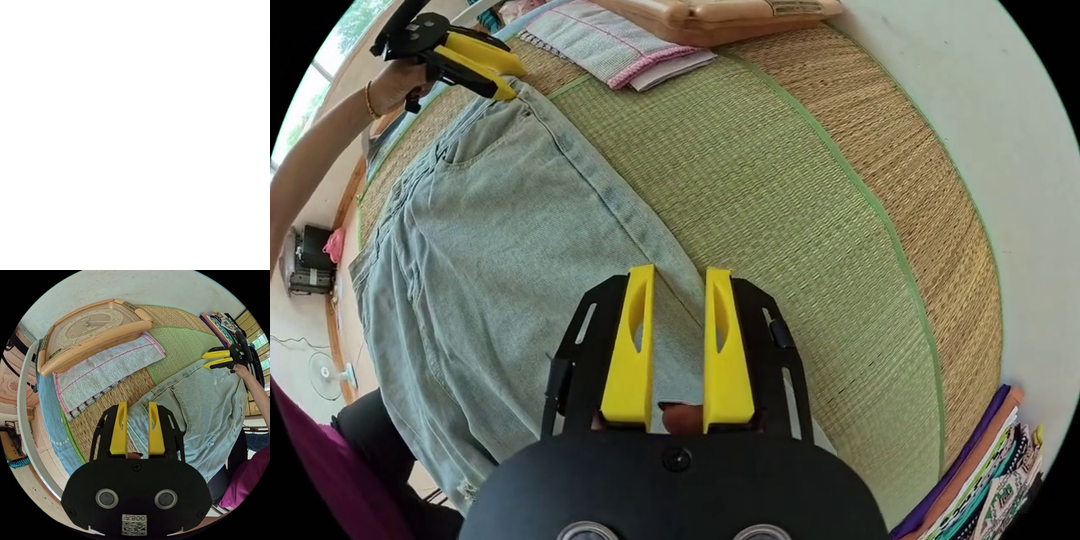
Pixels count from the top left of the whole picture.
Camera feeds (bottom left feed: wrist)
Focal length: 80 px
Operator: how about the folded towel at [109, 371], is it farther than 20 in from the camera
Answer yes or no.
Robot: no
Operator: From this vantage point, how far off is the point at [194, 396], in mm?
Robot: It's 266 mm away.
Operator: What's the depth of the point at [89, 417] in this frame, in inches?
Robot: Somewhere near 9.3 in.
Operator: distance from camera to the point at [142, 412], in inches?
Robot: 9.0 in from the camera.
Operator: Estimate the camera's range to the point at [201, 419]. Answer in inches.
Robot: Somewhere near 10.3 in.
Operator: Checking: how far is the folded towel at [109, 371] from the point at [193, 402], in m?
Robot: Close to 0.312 m.
